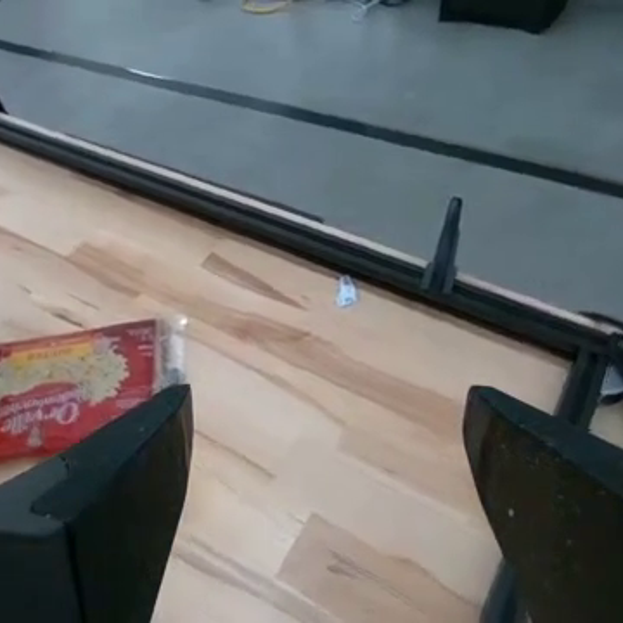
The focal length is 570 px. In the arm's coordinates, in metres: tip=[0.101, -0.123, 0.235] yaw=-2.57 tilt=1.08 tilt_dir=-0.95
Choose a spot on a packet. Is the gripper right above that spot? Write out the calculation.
Packet: pixel (28, 395)
Spot straight below the gripper: below the image
Error right in the image: about -0.217 m
Error up in the image: about 0.171 m
Image right, in the arm's axes = (cos(yaw), sin(yaw)) = (cos(-2.57), sin(-2.57)) = (-0.841, -0.541)
Image up, in the arm's axes = (-sin(yaw), cos(yaw)) = (0.541, -0.841)
Move = error right * image right + error up * image up = -0.217 * (-0.841, -0.541) + 0.171 * (0.541, -0.841) = (0.275, -0.026) m
Goal = tip + move = (0.101, -0.123) + (0.275, -0.026) = (0.376, -0.149) m
Distance to move = sqrt(0.275^2 + (-0.026)^2) = 0.276 m
Lined up (within 0.02 m)? 0.276 >= 0.02, so no
